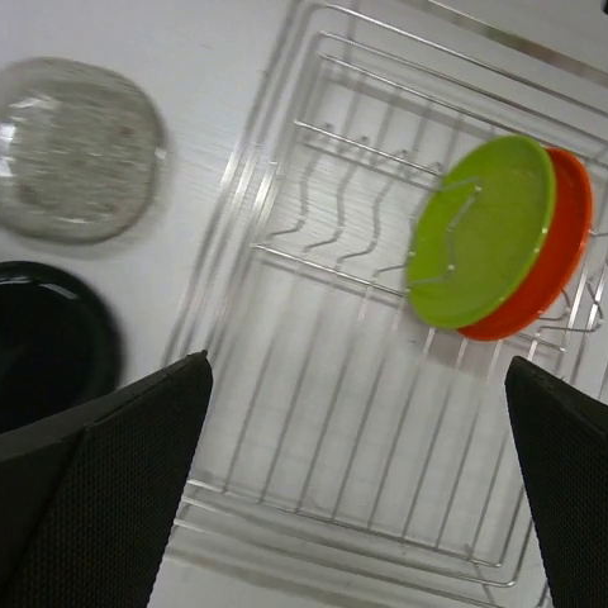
[request] Sliding the black plate near (46,342) straight sideways out of the frame, which way is the shorter trip, left or right?
[reply] Left
[request] Suppose the image is cut down the middle and the two halves trade places. Would the part of the black plate near (46,342) then sit in the left-hand half?
[reply] No
[request] Taking min over x of the image's centre point and the green plate near (497,231), which would be picked, the centre or the object?
[reply] The centre
[request] Measured horizontally, which side edge of the photo is a shorter distance from the orange plate near (568,240): left or right?
[reply] Right
